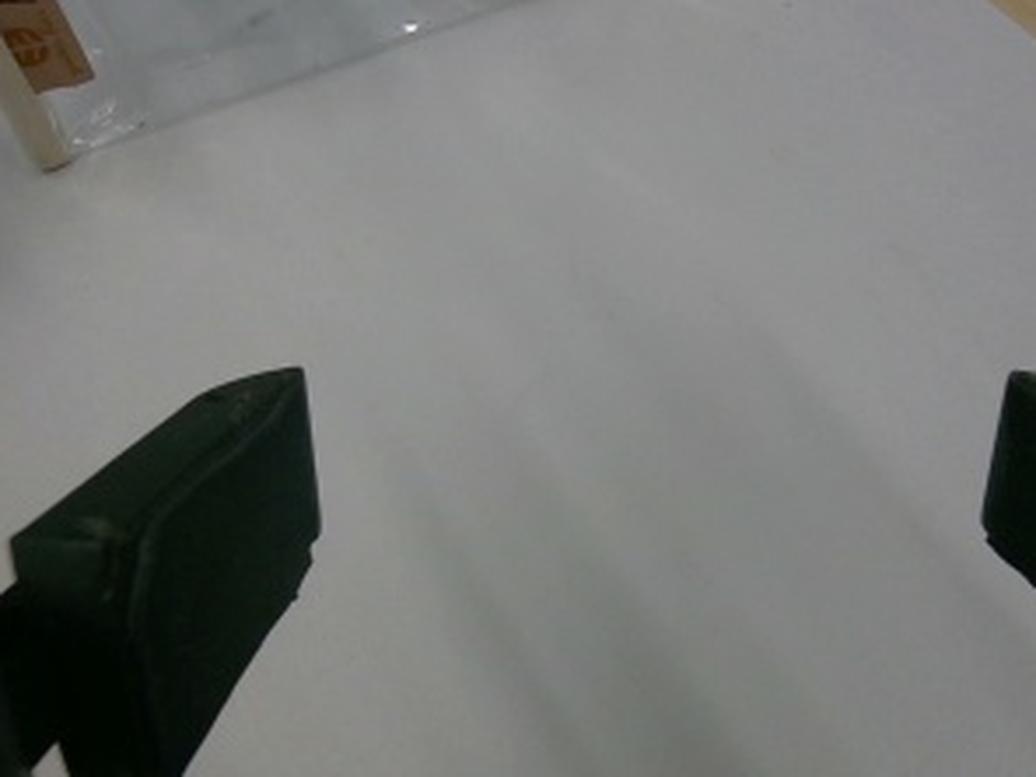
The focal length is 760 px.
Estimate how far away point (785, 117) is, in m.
0.289
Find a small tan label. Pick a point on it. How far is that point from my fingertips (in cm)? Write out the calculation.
Where the fingertips would meet: at (646, 414), depth ≈ 11.2 cm
Small tan label: at (29, 15), depth ≈ 21.5 cm
Ahead = object depth - fingertip depth = 21.5 - 11.2 = 10.3 cm
Right of the fingertips ≈ -16.8 cm
Down from the fingertips ≈ -10.6 cm
Total distance = sqrt(ahead^2 + right^2 + down^2) = sqrt(10.3^2 + (-16.8)^2 + (-10.6)^2) = 22.4 cm
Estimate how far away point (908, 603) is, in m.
0.207
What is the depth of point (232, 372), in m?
0.224
